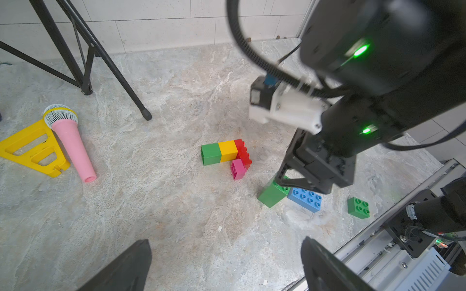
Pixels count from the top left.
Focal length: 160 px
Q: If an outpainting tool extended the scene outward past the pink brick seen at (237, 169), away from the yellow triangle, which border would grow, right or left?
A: right
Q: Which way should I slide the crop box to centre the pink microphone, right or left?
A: left
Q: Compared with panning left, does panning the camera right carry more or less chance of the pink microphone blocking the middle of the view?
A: less
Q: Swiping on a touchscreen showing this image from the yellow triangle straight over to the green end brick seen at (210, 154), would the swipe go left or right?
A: right
